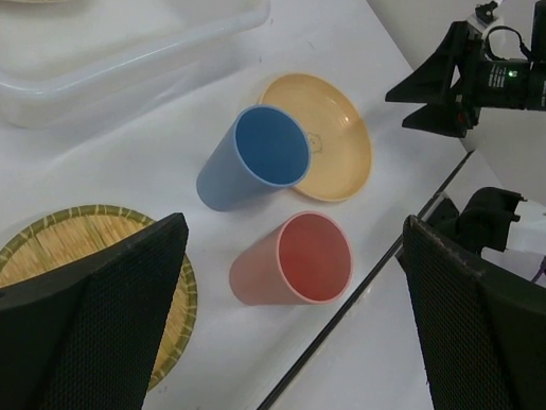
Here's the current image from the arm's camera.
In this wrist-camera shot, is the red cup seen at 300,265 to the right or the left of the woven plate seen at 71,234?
right

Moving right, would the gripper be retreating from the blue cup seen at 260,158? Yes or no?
yes

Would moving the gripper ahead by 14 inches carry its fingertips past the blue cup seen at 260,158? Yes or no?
yes

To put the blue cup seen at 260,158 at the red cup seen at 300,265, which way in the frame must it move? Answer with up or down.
down

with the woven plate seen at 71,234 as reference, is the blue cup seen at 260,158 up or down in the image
up

